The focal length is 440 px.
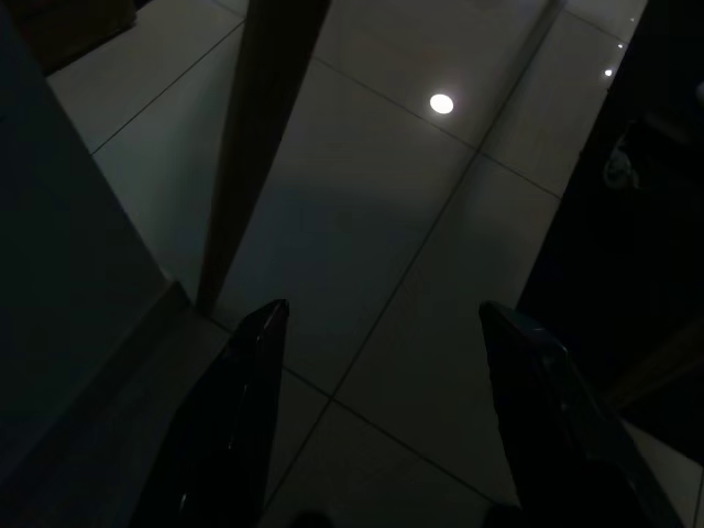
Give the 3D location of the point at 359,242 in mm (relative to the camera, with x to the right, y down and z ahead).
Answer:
(15, -40, 851)

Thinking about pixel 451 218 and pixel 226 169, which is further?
pixel 451 218

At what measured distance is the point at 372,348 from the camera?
77.0 centimetres

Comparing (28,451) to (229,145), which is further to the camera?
(28,451)

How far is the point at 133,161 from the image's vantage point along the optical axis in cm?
84.9

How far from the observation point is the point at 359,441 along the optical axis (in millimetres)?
699

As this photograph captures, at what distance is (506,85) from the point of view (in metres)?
1.049

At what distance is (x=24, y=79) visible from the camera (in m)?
0.303

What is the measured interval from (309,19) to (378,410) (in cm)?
60.2

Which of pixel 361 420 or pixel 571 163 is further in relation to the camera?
pixel 571 163

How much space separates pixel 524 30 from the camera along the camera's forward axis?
1.136m

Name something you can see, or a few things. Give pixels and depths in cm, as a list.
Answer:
- table leg (257,133): 37.2 cm

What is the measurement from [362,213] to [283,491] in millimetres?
505

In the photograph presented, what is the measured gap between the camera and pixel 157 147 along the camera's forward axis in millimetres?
870

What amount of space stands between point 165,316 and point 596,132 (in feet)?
3.267

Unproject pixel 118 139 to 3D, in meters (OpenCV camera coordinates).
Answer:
(-0.458, -0.245, 0.865)

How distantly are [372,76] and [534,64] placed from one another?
420mm

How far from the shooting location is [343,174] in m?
0.904
